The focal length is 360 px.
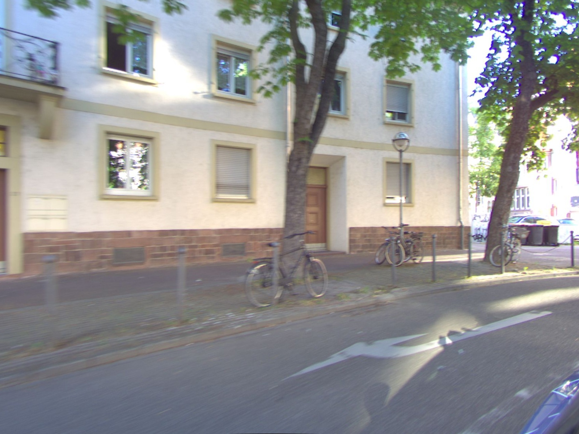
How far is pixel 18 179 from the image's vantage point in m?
7.63

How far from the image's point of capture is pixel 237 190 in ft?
36.3

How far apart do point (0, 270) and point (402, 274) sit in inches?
357

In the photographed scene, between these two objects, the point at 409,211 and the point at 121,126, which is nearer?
the point at 121,126

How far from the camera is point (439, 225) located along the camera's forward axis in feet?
47.8

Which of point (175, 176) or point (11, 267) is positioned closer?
point (11, 267)

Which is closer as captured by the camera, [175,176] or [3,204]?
[3,204]

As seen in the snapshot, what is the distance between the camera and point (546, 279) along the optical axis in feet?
28.1

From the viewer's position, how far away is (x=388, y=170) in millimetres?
13968

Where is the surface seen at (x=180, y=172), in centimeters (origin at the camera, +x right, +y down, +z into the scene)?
(-305, -120, 990)

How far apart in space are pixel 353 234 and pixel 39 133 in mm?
9737

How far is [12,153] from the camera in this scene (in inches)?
296

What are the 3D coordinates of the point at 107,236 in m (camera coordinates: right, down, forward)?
(-4.49, 0.46, 8.68)

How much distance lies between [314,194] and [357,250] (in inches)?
98.5

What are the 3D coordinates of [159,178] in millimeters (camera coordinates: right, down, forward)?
(-3504, -1007, 9549)

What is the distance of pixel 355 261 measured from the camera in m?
10.8

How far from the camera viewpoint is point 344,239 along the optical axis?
42.7 feet

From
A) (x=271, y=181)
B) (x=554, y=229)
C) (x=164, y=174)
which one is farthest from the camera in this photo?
(x=554, y=229)

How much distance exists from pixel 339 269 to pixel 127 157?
244 inches

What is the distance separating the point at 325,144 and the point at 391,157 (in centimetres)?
294

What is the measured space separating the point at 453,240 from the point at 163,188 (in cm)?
1141

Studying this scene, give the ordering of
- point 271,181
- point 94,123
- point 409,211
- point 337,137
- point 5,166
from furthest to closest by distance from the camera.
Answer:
point 409,211 > point 337,137 > point 271,181 > point 94,123 > point 5,166

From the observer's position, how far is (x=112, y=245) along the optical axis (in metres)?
8.78
